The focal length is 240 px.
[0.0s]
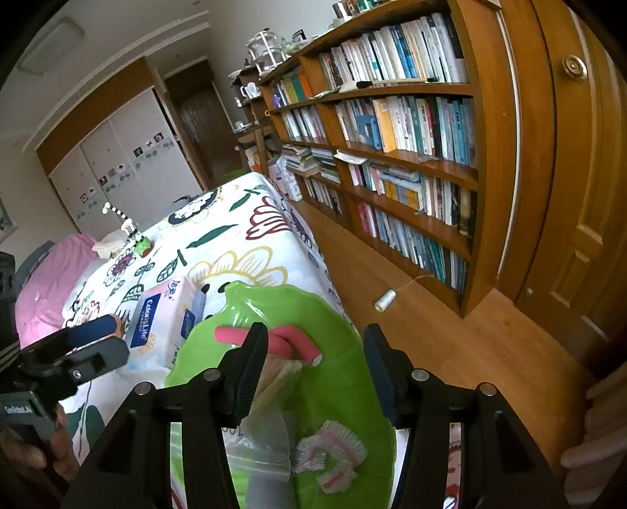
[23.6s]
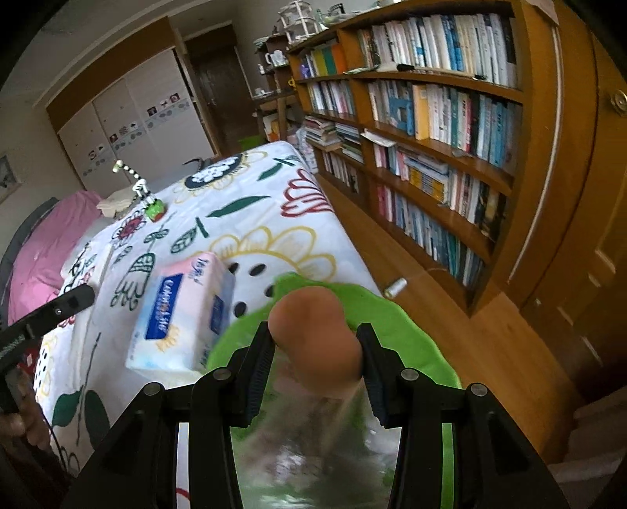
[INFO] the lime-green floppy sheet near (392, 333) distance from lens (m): 0.15
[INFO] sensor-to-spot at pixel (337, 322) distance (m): 0.10
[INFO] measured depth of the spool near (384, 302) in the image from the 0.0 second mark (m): 1.03
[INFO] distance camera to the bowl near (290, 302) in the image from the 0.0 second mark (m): 0.20
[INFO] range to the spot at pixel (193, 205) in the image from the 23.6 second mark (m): 0.42
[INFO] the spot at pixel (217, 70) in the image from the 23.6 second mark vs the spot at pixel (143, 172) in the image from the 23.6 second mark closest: spot at pixel (143, 172) in the image from the 23.6 second mark
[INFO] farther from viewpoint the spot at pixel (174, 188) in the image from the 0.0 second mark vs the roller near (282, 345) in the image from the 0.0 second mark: spot at pixel (174, 188) in the image from the 0.0 second mark
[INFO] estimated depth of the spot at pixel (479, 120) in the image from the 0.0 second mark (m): 0.37
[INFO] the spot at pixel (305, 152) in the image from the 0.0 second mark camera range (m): 1.43
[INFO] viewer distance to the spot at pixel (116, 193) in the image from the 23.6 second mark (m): 1.88
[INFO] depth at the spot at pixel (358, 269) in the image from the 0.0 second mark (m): 1.28
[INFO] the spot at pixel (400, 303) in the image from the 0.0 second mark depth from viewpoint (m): 1.03
